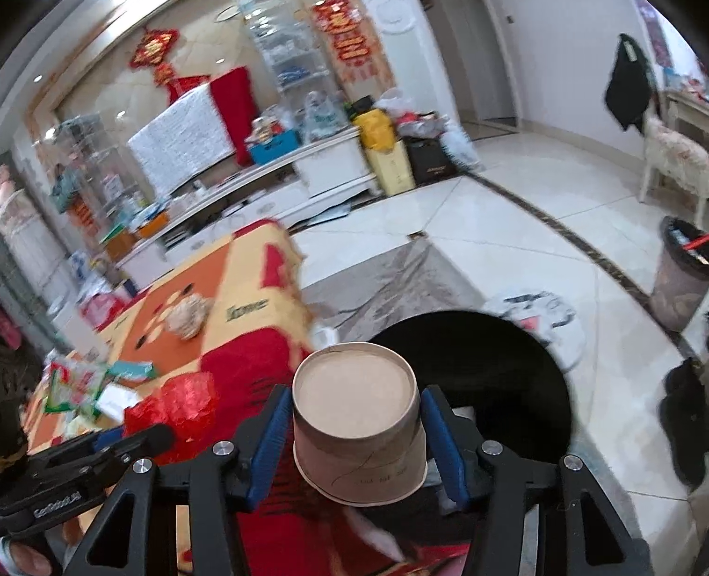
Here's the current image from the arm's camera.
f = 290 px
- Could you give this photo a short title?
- Gripper at work in a living room
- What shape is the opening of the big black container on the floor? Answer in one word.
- Round
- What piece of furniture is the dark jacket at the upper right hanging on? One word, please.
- Chair
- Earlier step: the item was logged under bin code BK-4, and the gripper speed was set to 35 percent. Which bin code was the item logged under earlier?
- BK-4
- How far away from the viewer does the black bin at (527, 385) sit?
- ~8.9 in
